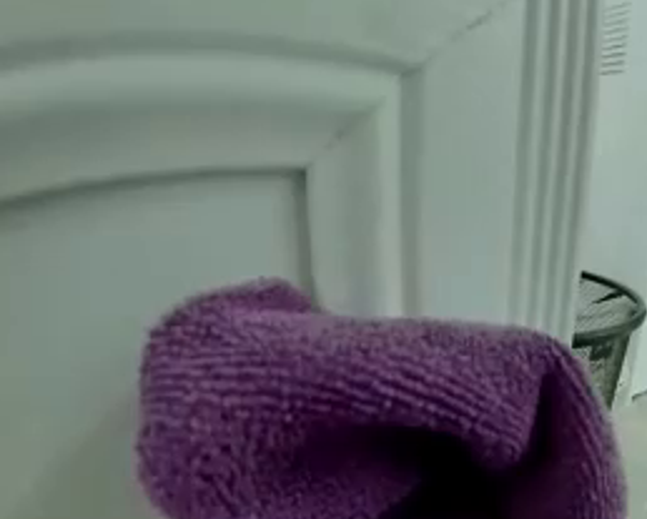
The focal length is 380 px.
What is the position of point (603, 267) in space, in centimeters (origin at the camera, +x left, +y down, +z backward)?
(-41.0, -0.8, -47.0)

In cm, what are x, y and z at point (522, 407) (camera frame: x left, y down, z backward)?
(-3.6, 2.8, -6.0)

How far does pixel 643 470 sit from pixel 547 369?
1.597ft

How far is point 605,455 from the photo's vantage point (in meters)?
0.051

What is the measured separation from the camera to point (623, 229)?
0.438 m

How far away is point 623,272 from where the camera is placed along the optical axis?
0.436 metres

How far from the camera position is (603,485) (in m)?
0.048

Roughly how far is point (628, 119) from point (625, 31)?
0.467ft

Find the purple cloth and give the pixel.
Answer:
(374, 470)

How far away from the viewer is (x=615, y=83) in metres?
0.444

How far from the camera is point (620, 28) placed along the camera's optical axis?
430 mm

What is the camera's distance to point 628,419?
409 mm

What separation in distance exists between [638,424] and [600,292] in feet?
0.827

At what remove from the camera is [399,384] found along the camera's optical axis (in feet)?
0.212
